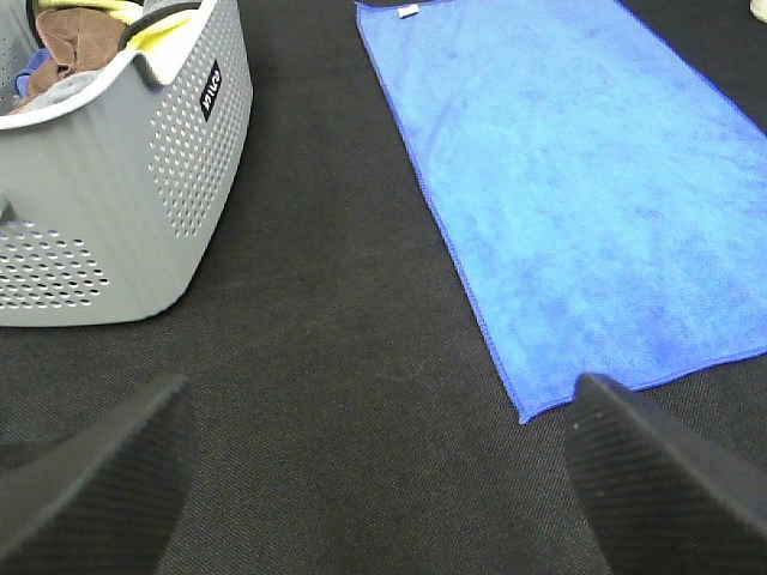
Operator: Along the gripper's pointing direction, how far is the fingertip plane from the basket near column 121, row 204? (in cm)
Robot: Something like 25.8 centimeters.
Operator: how far ahead along the gripper direction is the towel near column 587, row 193
(in cm)
Robot: Roughly 40.4 centimeters ahead of the tips.
Operator: Which side of the fingers is the basket on, and how far over? (in cm)
Robot: I'd say 15.7 centimeters to the left.
Operator: Left or right: which way must the jaws travel to line up with the towel?
Robot: The answer is right.
